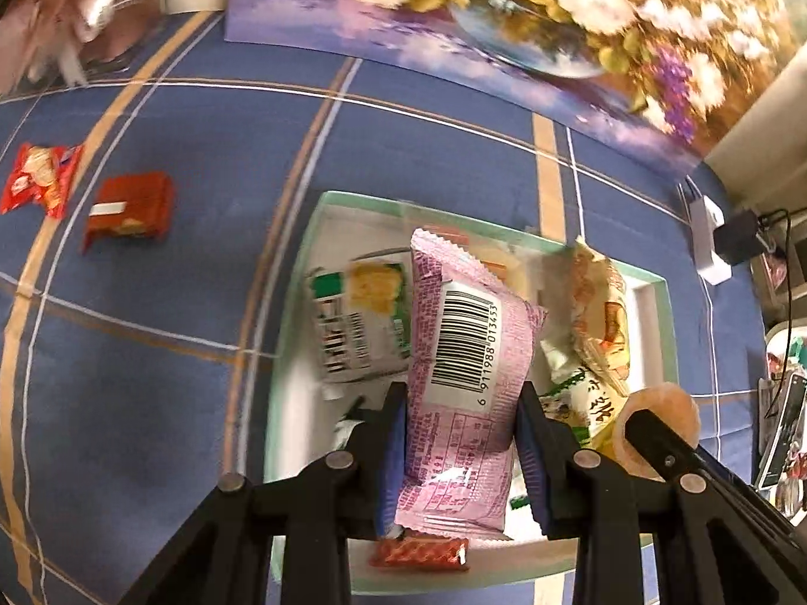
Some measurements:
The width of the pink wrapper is 0.035m.
